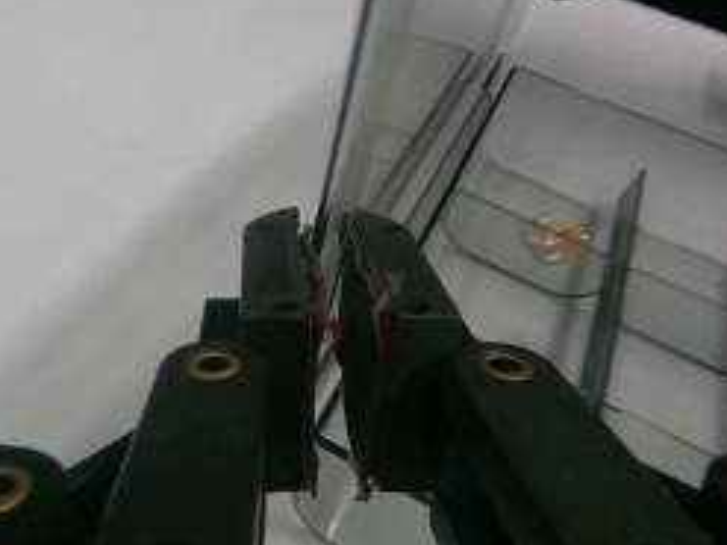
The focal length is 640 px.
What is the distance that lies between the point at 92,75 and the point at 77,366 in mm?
152

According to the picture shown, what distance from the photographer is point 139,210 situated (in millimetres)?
219

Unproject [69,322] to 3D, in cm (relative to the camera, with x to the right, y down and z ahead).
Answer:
(-8.9, 1.5, 18.3)

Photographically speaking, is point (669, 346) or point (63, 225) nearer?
point (63, 225)

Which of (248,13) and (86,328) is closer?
(86,328)

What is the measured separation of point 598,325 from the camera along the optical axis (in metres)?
0.229

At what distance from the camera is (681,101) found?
0.367m

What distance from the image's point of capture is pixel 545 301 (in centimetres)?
23.6

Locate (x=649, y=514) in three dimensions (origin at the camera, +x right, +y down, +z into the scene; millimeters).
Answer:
(23, 20, 58)

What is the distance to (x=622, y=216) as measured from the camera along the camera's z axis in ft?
0.850

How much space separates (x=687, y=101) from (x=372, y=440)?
1.148ft

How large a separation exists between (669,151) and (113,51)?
0.777ft

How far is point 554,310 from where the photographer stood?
0.234 m

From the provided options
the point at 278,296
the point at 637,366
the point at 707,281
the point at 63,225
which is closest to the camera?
the point at 278,296

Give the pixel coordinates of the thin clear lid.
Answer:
(419,69)

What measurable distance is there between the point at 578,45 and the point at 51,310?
0.331 meters

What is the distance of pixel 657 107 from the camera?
35.5cm

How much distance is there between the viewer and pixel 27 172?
0.218 meters
